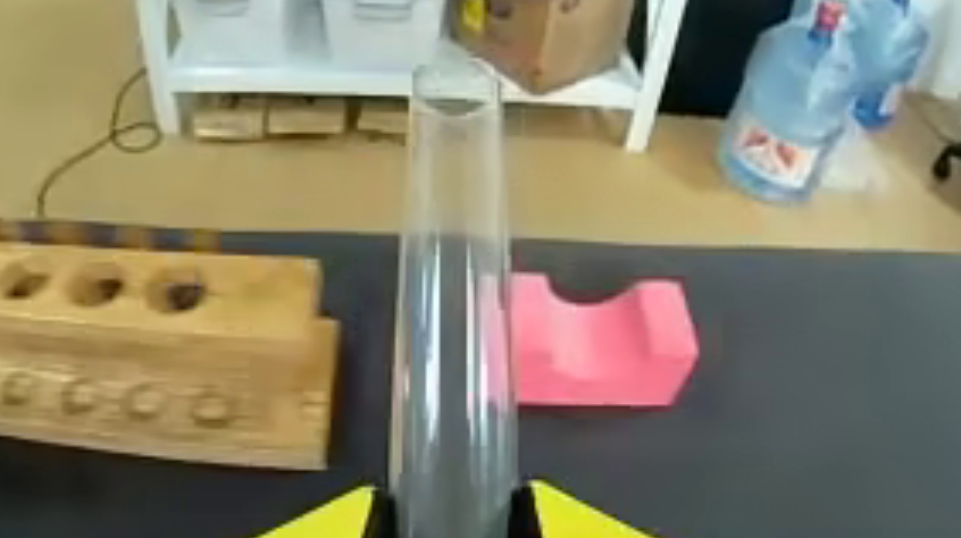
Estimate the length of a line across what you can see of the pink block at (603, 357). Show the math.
Physical span ≈ 4.8 cm
Edges: (602, 405), (605, 296)
Span in the image = √((605 - 602)² + (405 - 296)²) = 109 px
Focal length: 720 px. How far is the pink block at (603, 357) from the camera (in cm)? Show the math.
Distance from the camera = focal length × physical span / span in the image = 720 × 4.8 / 109 = 31.7 cm
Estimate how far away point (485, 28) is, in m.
1.570
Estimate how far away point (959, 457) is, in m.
0.294
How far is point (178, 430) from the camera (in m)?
0.258
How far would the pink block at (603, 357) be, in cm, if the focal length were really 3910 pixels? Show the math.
Distance from the camera = focal length × physical span / span in the image = 3910 × 4.8 / 109 = 172.2 cm
